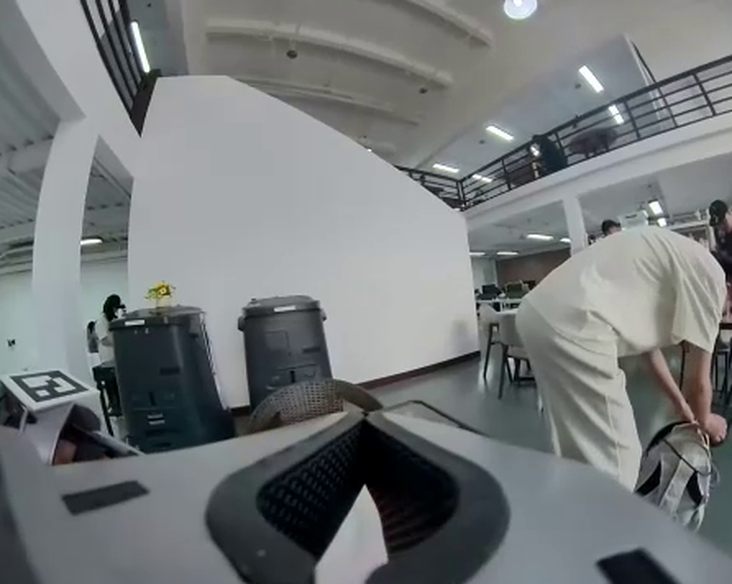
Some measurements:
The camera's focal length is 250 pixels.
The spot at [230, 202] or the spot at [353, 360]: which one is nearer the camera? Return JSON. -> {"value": "spot at [230, 202]"}
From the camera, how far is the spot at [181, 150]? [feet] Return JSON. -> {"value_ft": 5.5}
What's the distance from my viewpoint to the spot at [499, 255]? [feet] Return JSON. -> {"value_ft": 22.9}
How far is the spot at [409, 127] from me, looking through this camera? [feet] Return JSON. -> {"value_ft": 18.6}
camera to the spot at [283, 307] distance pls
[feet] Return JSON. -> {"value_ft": 4.7}
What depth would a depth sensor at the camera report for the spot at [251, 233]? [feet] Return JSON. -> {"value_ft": 6.3}
